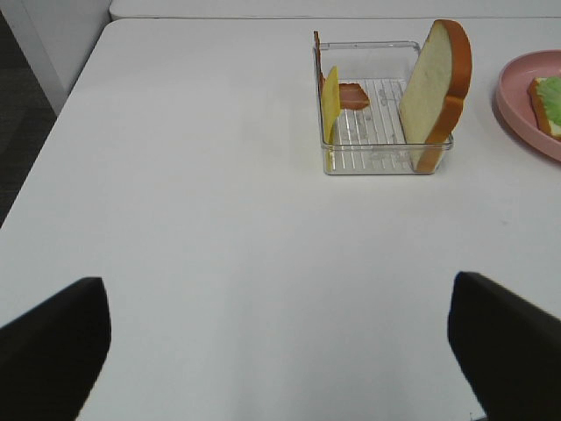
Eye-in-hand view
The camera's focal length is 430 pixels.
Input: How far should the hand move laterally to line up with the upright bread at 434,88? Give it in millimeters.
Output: Something like 159 mm to the right.
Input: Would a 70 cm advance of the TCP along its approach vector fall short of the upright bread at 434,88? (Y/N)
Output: N
